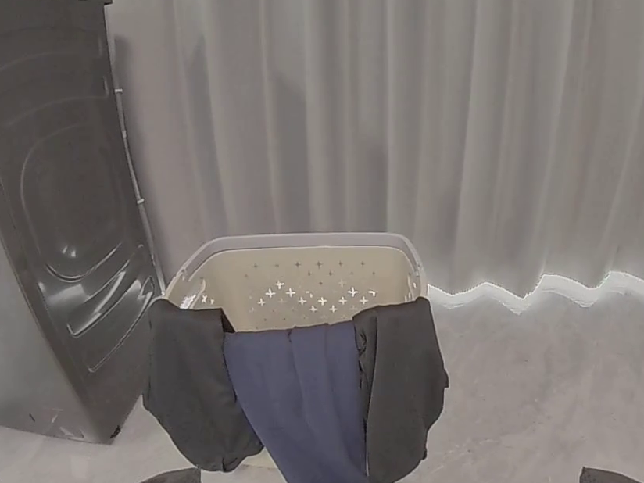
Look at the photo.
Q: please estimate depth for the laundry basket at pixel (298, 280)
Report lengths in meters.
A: 0.764 meters
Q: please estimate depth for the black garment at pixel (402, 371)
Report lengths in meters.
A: 0.508 meters
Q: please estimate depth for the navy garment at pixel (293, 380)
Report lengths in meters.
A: 0.515 meters
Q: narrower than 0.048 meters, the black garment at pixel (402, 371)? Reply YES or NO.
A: NO
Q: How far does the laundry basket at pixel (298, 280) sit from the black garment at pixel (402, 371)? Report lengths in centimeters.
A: 33.4 centimeters
